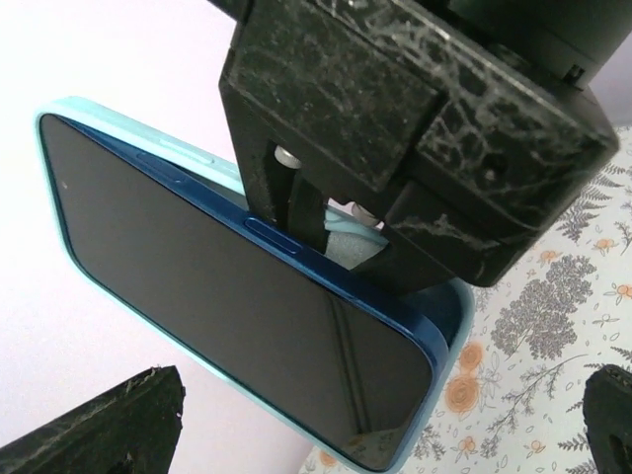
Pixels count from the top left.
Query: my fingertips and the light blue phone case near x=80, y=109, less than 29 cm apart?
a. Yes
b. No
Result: a
